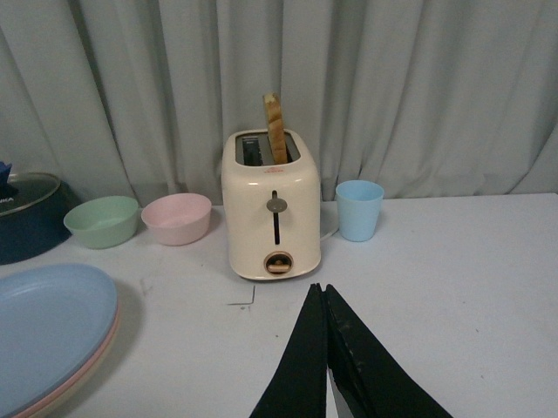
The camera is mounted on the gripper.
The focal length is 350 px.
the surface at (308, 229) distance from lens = 46 centimetres
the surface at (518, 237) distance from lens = 58 centimetres
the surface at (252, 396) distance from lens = 35 centimetres
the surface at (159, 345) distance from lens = 41 centimetres
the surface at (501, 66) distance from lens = 55 centimetres
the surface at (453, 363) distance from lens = 38 centimetres
